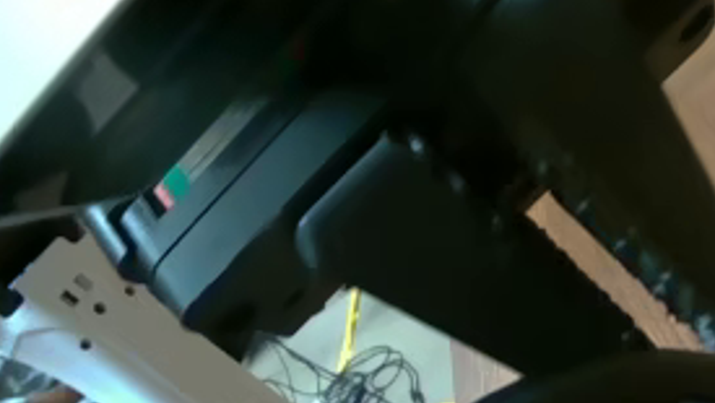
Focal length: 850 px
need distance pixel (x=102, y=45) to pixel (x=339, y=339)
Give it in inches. About 142.5 inches.
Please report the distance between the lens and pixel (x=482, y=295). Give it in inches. About 4.3 inches.
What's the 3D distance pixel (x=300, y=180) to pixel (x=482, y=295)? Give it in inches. About 1.1 inches.
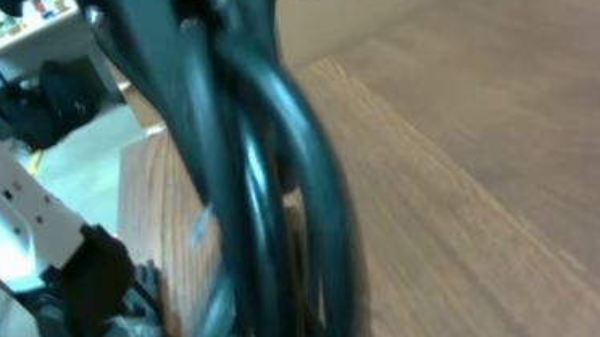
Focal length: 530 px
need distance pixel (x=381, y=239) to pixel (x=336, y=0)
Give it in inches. About 21.9 inches.
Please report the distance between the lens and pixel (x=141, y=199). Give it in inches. About 30.4 inches.
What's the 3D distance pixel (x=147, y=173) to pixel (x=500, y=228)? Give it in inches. About 21.2 inches.
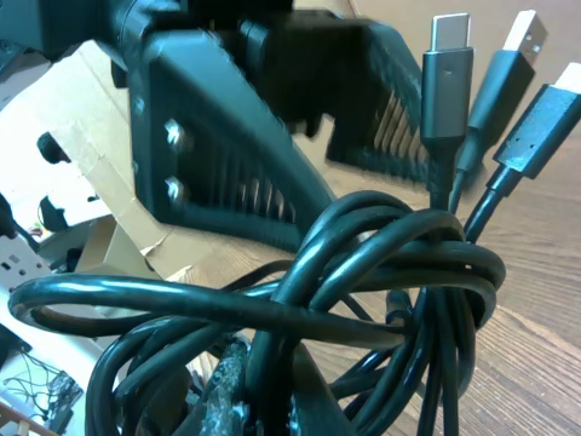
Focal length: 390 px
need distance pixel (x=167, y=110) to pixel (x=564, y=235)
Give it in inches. About 22.3 inches.
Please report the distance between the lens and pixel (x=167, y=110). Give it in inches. About 4.5 inches.
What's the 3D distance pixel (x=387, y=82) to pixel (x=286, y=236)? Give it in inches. About 3.6 inches.
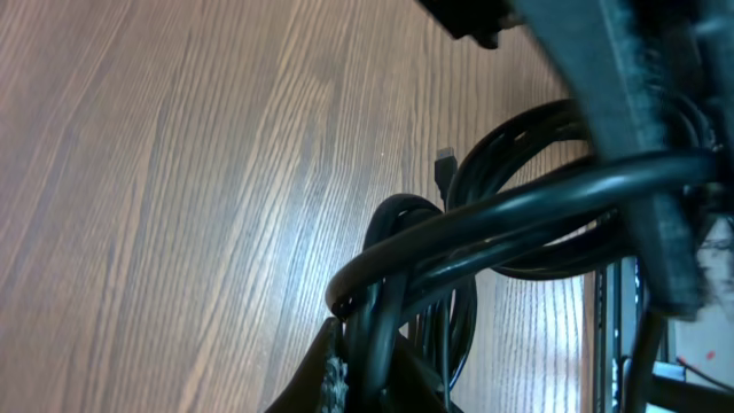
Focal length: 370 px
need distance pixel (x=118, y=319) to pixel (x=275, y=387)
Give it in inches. About 6.7 inches.
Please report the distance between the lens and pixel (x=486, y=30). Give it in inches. About 4.8 inches.
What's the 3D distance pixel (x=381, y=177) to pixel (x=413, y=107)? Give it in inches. About 3.5 inches.
